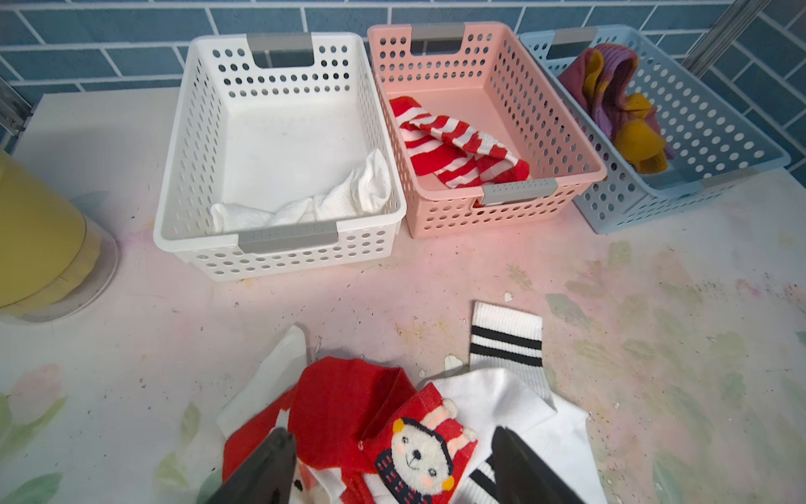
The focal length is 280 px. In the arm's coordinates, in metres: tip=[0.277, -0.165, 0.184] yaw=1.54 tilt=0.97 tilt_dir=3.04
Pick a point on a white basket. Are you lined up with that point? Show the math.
White basket: at (273, 133)
Going straight down, the gripper lands at: (376, 432)
Error right in the picture ≈ -0.152 m
Error up in the picture ≈ 0.348 m
Picture right, in the arm's axes = (cos(yaw), sin(yaw)) = (cos(1.54), sin(1.54)) = (0.031, 1.000)
Picture up, in the arm's axes = (-sin(yaw), cos(yaw)) = (-1.000, 0.031)
Move = error right · picture right + error up · picture up = -0.152 · (0.031, 1.000) + 0.348 · (-1.000, 0.031) = (-0.353, -0.141) m
New position = tip + move = (0.277, -0.165) + (-0.353, -0.141) = (-0.076, -0.306) m
Length of the move = √((-0.353)² + (-0.141)²) = 0.380 m
Lined up (within 0.02 m)? 0.380 ≥ 0.02, so no
